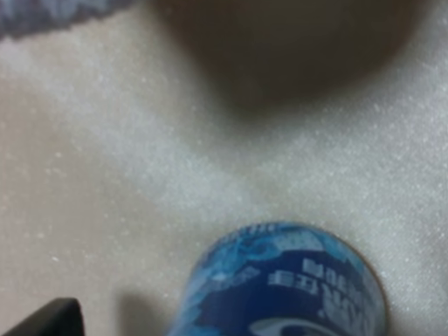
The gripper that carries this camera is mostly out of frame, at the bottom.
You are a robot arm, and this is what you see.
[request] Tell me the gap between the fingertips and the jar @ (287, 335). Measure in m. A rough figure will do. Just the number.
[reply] 0.03
